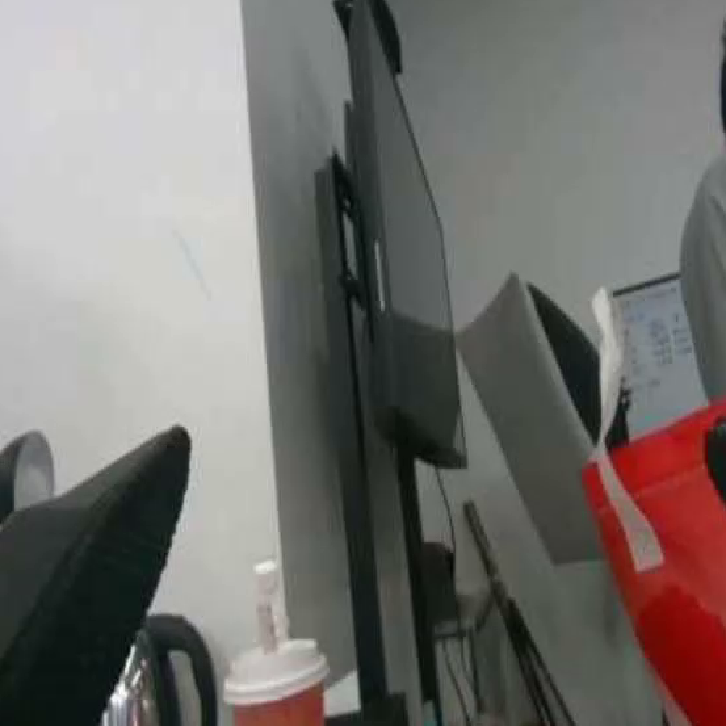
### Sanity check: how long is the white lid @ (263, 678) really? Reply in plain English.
The estimated length of the white lid @ (263, 678) is 3.3 inches.

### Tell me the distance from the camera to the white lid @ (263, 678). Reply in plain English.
The depth of the white lid @ (263, 678) is 20.1 inches.

